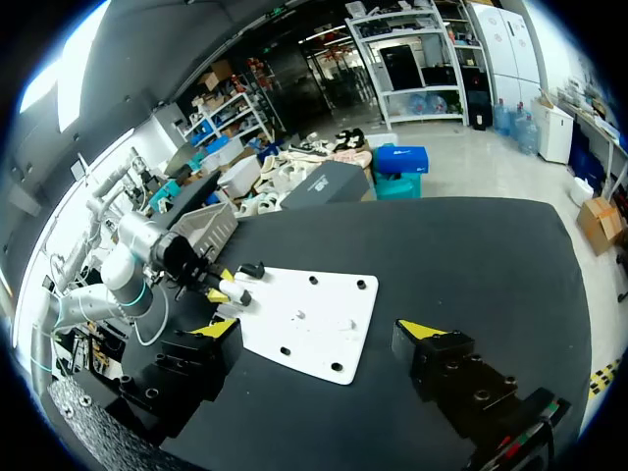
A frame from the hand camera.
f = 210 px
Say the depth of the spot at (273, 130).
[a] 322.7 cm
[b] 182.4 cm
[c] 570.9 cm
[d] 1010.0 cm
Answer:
[a] 322.7 cm
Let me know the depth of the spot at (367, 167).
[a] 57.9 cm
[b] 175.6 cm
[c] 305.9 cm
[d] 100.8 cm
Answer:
[d] 100.8 cm
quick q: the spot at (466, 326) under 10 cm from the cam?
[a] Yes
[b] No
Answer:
[b] No
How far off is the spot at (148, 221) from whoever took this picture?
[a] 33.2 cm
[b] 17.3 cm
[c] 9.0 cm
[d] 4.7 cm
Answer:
[a] 33.2 cm
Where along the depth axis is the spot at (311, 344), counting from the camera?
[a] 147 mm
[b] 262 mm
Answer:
[b] 262 mm
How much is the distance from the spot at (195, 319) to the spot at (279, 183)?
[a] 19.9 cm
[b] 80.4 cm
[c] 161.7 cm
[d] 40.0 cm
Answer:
[b] 80.4 cm
